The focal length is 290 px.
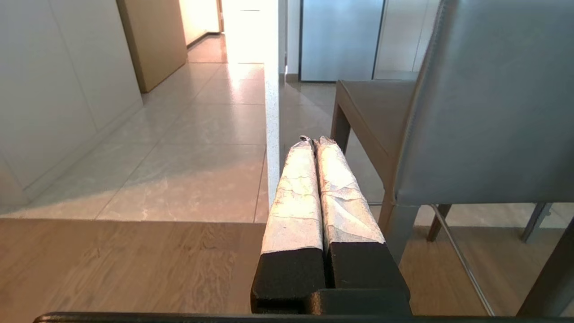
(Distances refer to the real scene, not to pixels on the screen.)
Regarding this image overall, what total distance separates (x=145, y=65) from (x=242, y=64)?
107.2cm

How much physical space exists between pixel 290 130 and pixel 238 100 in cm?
64.6

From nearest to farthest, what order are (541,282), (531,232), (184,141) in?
1. (541,282)
2. (531,232)
3. (184,141)

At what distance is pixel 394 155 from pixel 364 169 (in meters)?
1.080

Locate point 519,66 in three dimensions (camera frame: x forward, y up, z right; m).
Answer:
(0.291, 0.098, 0.232)

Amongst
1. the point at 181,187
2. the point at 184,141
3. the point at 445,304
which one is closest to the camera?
the point at 445,304

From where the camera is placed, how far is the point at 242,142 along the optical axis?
165.3 centimetres

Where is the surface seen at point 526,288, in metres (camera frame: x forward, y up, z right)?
(0.899, -0.383, 0.739)

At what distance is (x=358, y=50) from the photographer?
2417 mm

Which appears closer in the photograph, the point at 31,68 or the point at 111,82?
the point at 31,68

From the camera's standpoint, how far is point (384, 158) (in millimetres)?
421

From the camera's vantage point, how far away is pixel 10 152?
1.122 metres

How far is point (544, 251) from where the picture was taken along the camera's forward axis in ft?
3.341

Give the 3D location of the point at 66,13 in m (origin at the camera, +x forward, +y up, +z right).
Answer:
(1.357, 0.708, -1.040)

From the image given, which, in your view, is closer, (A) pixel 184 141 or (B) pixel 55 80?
(B) pixel 55 80

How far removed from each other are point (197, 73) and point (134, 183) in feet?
5.830

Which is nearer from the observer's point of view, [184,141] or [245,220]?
[245,220]

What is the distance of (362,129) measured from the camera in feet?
1.721

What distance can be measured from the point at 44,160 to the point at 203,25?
12.102 feet

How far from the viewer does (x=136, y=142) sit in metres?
1.626

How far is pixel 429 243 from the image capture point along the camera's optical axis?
1.043 metres

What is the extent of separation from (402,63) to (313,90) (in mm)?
872

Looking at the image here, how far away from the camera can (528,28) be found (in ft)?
0.886
